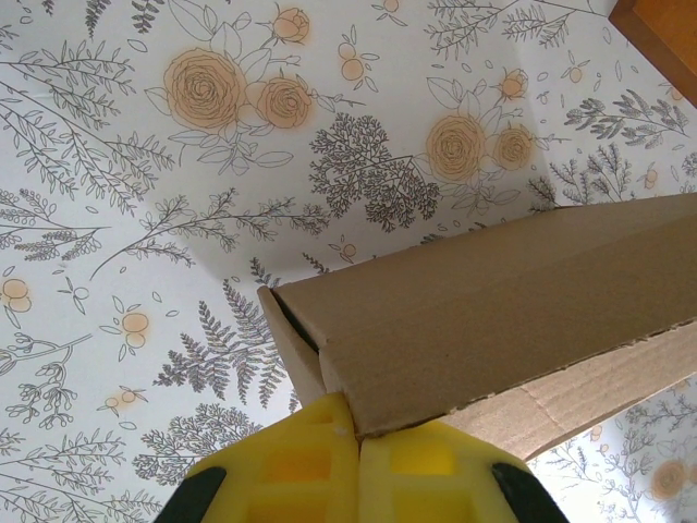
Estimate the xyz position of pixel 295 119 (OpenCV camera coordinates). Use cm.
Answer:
(-3.1, -7.8, 23.3)

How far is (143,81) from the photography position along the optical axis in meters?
0.209

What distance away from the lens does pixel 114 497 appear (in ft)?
0.798

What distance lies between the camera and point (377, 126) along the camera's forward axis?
9.66 inches

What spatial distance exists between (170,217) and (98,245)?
0.126ft

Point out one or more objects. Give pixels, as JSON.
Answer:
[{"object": "box panel", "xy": [490, 316]}]

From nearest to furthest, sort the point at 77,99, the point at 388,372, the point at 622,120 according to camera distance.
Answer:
the point at 388,372, the point at 77,99, the point at 622,120

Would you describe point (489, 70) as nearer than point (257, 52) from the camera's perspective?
No

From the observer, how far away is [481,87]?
0.258 m

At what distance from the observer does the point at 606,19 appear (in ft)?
0.895

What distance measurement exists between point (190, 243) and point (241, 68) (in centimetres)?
9.6

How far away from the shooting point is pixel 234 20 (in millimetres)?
215

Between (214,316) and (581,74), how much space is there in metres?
0.277

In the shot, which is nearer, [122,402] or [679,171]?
[122,402]

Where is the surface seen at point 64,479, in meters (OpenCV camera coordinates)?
(-0.160, 0.121, 0.234)

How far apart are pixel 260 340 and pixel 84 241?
10.7 cm

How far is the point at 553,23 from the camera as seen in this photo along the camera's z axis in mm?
264

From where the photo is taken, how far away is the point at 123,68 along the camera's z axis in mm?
206
